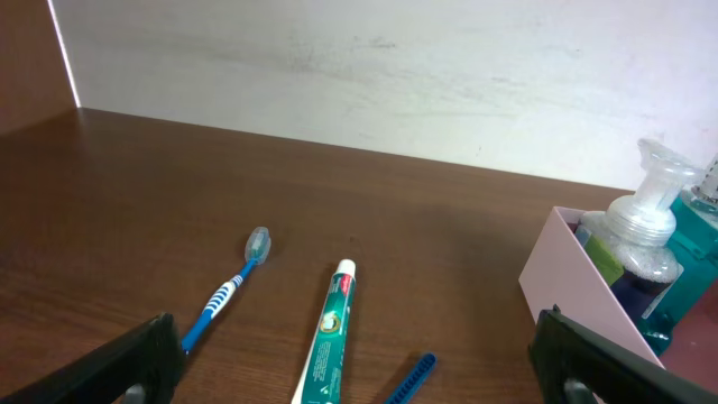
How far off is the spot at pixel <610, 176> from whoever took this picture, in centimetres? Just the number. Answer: 60.7
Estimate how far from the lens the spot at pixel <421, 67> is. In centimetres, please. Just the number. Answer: 55.0
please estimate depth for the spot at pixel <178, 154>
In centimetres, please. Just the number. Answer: 53.1
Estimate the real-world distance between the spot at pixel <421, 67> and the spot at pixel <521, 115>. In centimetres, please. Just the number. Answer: 17.5
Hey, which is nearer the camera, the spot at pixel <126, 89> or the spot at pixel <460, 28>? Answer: spot at pixel <460, 28>
